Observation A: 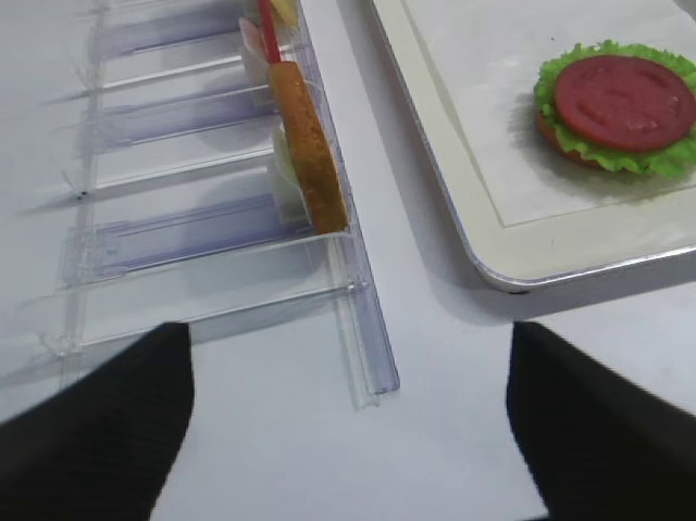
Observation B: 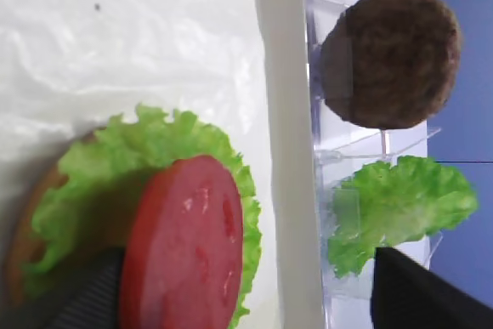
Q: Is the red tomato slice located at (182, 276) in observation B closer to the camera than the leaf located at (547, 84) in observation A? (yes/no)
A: Yes.
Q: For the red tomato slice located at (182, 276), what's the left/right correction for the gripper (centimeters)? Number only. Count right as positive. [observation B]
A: -2.1
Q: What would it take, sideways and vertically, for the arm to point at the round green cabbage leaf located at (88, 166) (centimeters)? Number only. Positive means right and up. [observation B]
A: [-5.0, 2.8]
